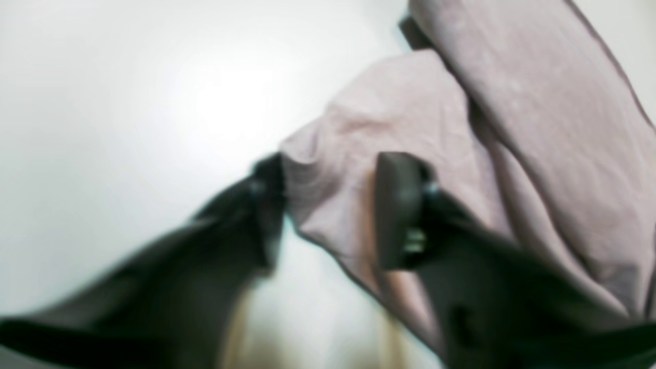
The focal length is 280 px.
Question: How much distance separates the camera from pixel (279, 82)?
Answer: ~11.8 cm

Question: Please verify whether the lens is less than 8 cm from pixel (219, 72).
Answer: No

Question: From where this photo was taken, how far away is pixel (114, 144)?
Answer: ~9.9 cm

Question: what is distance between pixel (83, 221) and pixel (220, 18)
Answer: ~9.3 cm

